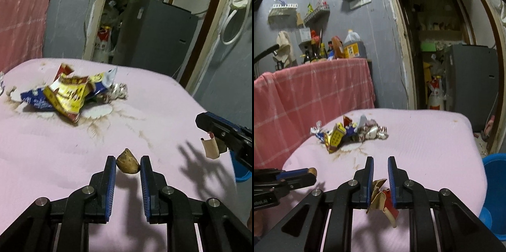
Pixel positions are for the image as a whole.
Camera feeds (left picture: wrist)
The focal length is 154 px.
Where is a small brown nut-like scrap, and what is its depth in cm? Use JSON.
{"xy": [128, 164], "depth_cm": 11.9}
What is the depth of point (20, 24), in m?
0.276
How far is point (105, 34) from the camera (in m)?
1.443
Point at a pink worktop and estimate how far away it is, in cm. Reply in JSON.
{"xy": [30, 168], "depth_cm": 12.5}
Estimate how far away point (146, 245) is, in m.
0.099
